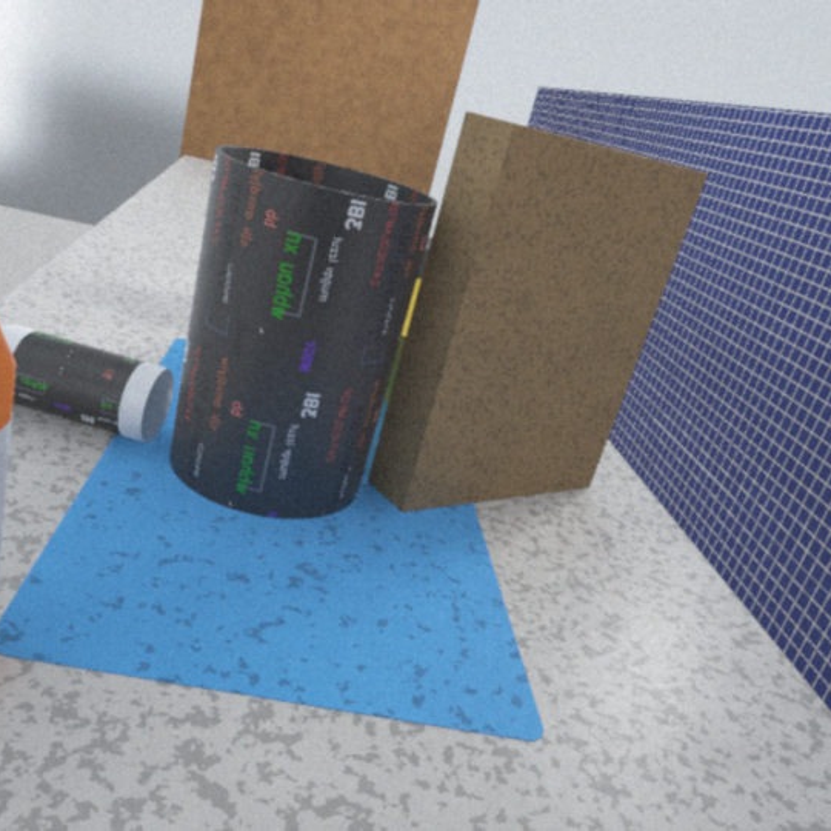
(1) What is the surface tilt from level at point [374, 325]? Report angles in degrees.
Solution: 89
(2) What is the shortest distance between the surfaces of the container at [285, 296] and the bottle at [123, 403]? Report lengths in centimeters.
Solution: 1.3
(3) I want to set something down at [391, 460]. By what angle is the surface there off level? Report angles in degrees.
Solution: 90
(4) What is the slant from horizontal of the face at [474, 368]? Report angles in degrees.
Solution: 90
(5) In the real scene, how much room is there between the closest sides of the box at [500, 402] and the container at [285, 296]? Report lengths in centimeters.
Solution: 0.5
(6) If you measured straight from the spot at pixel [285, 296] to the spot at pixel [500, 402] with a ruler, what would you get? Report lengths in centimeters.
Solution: 17.5
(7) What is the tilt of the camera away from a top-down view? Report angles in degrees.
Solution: 70
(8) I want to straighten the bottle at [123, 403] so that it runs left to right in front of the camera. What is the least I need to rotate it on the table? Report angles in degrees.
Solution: 7
